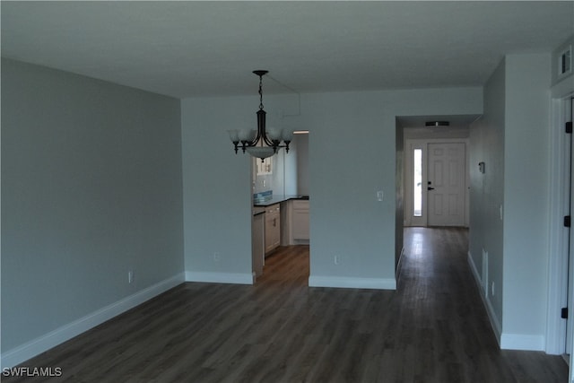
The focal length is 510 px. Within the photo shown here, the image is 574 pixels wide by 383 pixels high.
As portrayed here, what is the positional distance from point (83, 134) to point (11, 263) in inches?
52.8

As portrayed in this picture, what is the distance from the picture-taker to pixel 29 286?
13.2ft

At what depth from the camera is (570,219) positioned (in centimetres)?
383

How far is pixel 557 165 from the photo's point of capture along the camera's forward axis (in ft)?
12.7

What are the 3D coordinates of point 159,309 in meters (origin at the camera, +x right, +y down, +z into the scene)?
(-1.33, 1.24, 5.38)

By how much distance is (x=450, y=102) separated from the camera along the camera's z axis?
5.84m

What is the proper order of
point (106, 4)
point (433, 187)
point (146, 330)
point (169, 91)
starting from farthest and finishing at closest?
point (433, 187), point (169, 91), point (146, 330), point (106, 4)

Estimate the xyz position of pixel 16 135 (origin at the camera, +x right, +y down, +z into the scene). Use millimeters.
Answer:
(-2044, -420, 3891)

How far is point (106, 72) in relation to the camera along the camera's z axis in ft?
14.7

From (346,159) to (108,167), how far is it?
2.71m

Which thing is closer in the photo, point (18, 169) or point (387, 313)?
point (18, 169)

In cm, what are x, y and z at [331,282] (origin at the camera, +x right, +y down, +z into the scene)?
(54, 110, 627)

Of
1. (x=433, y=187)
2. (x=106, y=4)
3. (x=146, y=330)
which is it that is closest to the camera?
(x=106, y=4)

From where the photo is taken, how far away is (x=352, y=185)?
20.2ft

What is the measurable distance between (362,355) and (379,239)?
2245 mm

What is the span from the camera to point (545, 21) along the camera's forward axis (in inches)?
118

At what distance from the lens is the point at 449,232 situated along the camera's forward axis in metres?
11.0

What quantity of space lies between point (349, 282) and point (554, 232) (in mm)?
2760

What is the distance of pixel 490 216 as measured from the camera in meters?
5.02

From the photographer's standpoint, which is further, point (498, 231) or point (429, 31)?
point (498, 231)

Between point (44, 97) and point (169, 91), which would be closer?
point (44, 97)

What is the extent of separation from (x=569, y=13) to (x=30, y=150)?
12.5 feet

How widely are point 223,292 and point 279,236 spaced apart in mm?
2984
